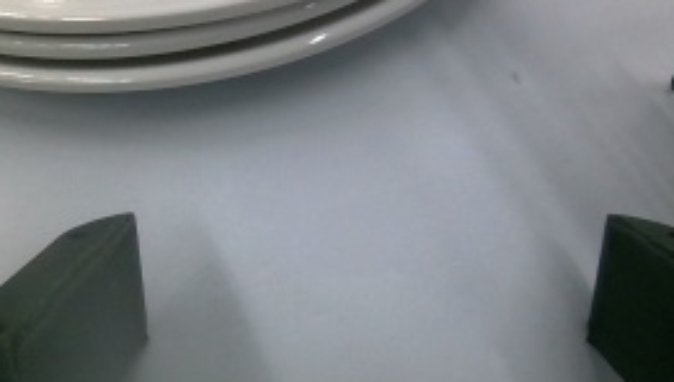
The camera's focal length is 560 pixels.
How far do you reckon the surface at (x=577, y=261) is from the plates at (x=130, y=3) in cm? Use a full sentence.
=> The actual distance between the surface at (x=577, y=261) and the plates at (x=130, y=3) is close to 9.4 centimetres.
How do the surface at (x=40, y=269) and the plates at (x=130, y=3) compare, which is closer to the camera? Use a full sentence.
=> Out of the surface at (x=40, y=269) and the plates at (x=130, y=3), closest to the camera is the surface at (x=40, y=269).
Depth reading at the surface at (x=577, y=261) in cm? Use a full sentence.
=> The estimated depth of the surface at (x=577, y=261) from the camera is 10.7 centimetres.
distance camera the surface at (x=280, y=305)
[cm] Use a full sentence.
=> Measured from the camera, the surface at (x=280, y=305) is 10.2 centimetres away.
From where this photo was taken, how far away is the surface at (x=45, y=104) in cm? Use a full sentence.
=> Along the camera's viewing axis, the surface at (x=45, y=104) is 12.5 centimetres out.
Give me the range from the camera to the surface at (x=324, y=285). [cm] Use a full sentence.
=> The z-distance from the camera to the surface at (x=324, y=285) is 10.4 centimetres.
